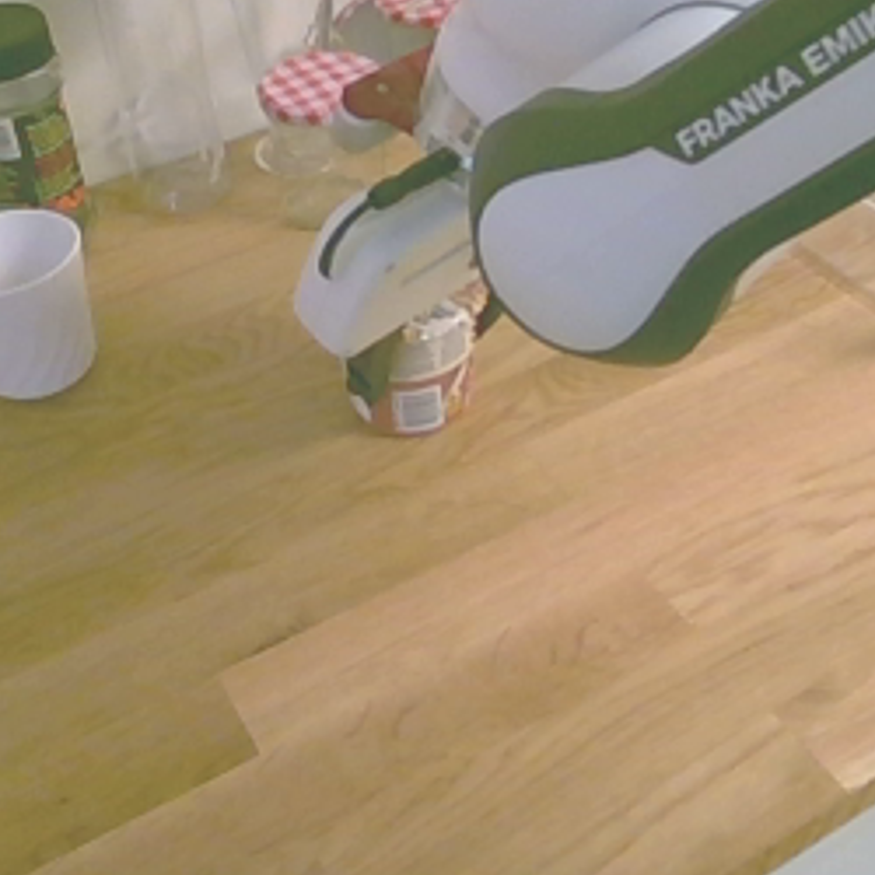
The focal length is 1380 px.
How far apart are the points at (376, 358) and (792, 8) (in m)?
0.347
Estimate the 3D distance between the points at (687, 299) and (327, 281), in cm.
20.6
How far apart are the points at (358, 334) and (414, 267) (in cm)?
3.8
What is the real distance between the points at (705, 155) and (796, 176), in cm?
2.7
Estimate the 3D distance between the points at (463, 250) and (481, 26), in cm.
12.7
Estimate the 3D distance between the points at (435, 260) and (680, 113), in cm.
23.0
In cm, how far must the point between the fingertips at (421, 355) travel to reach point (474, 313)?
4.1
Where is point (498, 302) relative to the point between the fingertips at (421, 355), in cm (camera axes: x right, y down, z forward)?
4.2, -2.9, -0.4
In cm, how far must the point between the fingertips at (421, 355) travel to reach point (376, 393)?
5.2
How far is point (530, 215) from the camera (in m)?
0.445
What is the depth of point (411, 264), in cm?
60.2
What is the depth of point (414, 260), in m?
0.602
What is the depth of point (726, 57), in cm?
39.0
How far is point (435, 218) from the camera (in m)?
0.586
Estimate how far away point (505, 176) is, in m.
0.453
